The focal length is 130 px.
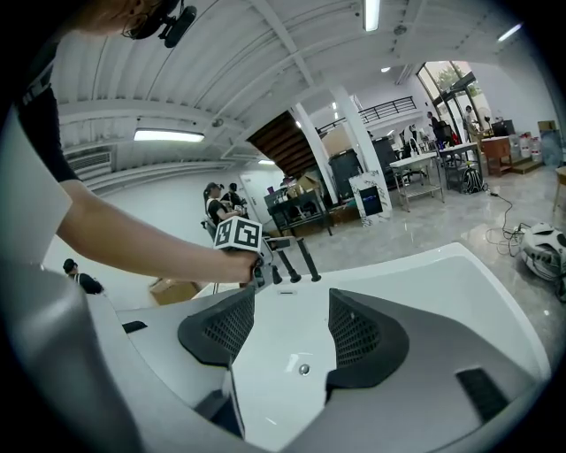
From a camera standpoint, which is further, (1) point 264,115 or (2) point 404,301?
(1) point 264,115

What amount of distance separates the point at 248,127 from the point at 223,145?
2.626ft

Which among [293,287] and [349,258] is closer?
[293,287]

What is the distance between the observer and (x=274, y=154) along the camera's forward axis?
3.608 m

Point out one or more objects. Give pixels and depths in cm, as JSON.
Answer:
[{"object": "rod", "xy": [308, 259], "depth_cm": 51.6}]

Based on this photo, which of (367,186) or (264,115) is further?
(264,115)

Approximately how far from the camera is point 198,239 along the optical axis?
8.772 feet

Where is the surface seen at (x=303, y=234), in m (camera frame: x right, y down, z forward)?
(0.313, 0.182, 2.936)

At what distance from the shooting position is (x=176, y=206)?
237.5 cm

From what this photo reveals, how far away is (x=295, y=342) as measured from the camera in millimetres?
349

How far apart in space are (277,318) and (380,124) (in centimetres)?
914.3

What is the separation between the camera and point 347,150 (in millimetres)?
2285

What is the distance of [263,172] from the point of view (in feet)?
17.228

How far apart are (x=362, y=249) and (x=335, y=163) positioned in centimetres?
179.7

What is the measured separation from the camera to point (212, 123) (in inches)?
64.80

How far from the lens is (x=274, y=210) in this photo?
98.93 inches

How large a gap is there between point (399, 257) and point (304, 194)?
5.337ft

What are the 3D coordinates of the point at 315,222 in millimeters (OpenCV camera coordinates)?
(540, -69, 2783)
